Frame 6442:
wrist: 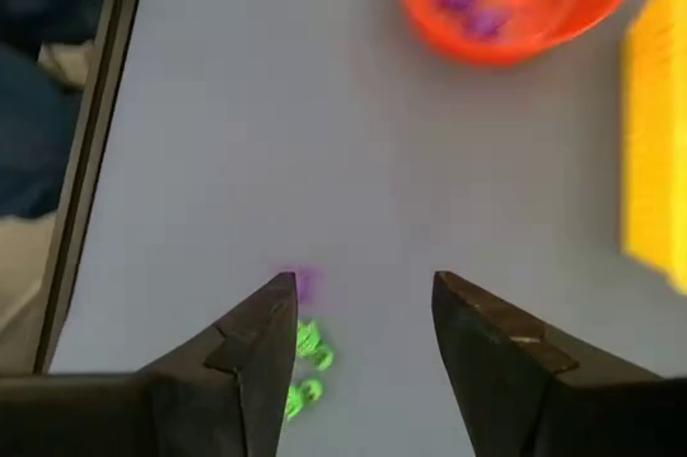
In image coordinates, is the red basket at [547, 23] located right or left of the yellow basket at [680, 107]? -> left
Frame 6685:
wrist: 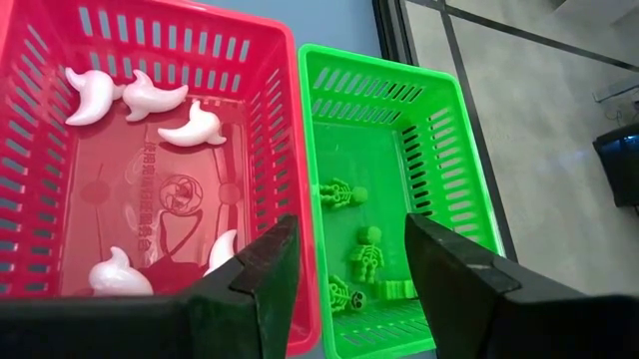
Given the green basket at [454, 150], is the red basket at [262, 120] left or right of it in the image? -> left
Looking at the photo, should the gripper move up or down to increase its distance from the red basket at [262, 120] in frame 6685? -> down
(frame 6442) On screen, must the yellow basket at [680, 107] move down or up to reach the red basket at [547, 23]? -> up
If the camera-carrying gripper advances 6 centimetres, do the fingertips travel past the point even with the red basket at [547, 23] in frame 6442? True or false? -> false
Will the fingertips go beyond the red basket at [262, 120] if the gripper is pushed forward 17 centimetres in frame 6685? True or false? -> true
